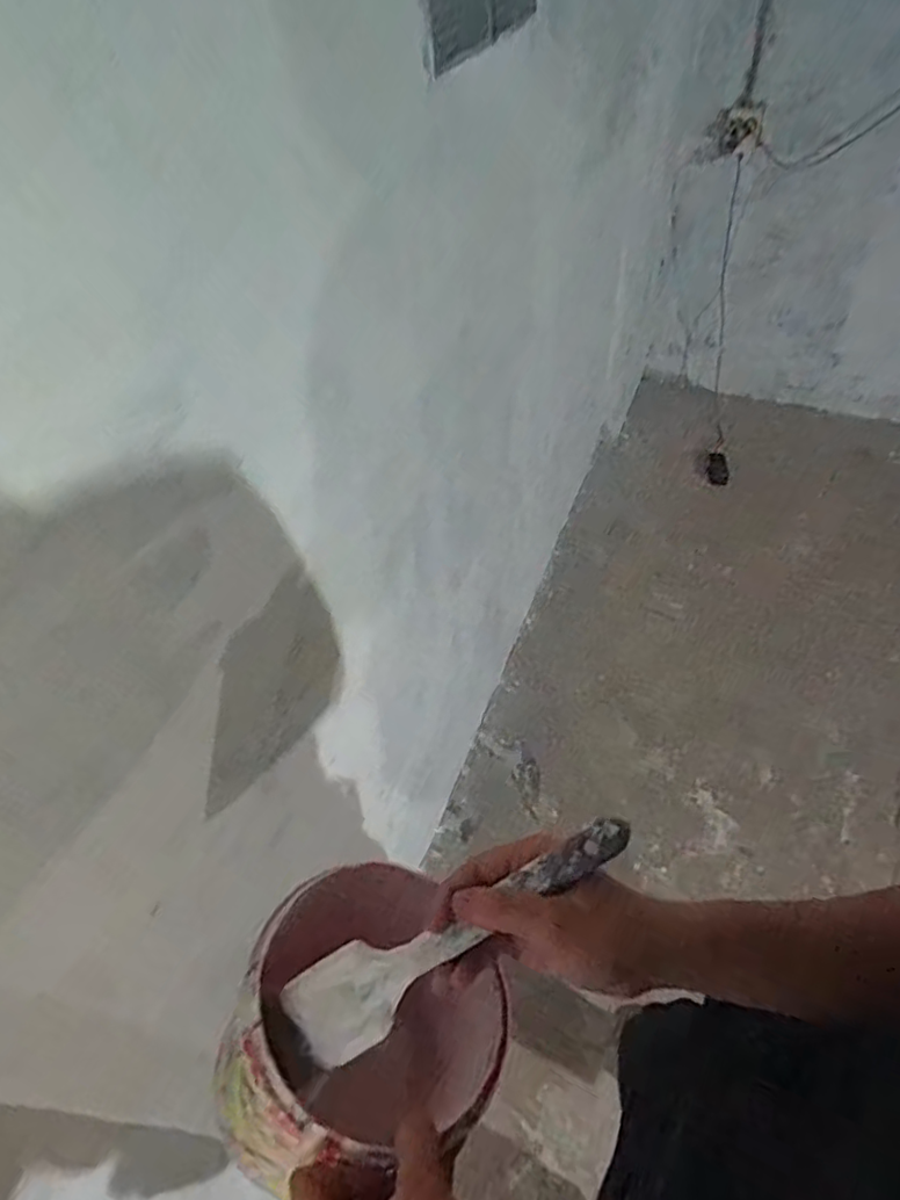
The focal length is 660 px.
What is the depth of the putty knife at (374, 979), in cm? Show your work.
Opposite edges: (297, 1031), (628, 823)
Physical size parallel to the image plane: about 22.2 cm
Apparent size = sqrt((628 - 297)^2 + (1031 - 823)^2) = 391 px
Depth = focal length * physical size / apparent size = 660 * 22.2 / 391 = 37.5 cm
